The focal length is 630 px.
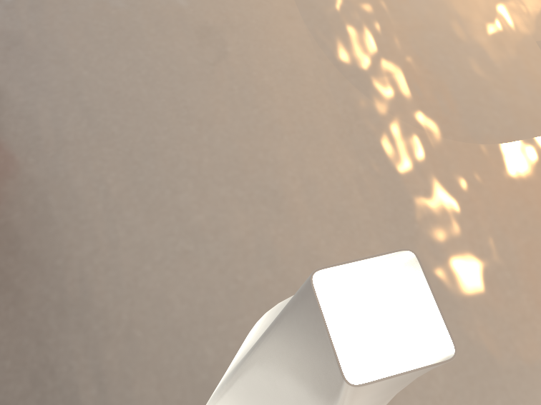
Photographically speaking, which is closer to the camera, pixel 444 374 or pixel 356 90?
pixel 444 374

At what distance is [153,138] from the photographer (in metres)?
2.68

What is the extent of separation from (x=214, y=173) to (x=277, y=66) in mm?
653

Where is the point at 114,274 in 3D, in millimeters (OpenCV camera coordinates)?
(-592, 275, 2395)

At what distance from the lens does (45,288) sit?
233 cm

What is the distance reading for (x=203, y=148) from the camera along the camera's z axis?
106 inches

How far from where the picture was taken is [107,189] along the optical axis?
2546 mm

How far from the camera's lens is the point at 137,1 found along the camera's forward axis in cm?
301

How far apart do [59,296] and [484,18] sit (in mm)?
2467

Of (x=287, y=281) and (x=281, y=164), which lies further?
(x=281, y=164)

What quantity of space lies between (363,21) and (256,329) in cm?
246

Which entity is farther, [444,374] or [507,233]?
[507,233]

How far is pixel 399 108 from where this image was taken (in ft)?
9.67

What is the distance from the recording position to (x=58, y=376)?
2.20m

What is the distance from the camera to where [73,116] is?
105 inches

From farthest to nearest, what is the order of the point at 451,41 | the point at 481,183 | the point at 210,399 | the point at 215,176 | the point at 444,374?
1. the point at 451,41
2. the point at 481,183
3. the point at 215,176
4. the point at 444,374
5. the point at 210,399

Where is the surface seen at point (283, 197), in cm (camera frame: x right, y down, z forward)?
(5, -2, 265)

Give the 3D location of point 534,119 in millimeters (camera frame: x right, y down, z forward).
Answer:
(1240, -391, 3032)

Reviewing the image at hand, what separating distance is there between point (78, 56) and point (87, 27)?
0.58 ft

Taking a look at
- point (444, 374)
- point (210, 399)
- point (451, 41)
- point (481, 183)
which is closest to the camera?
point (210, 399)

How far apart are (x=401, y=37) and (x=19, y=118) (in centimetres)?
184

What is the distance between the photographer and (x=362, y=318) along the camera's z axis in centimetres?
81

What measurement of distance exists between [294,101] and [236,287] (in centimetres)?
93
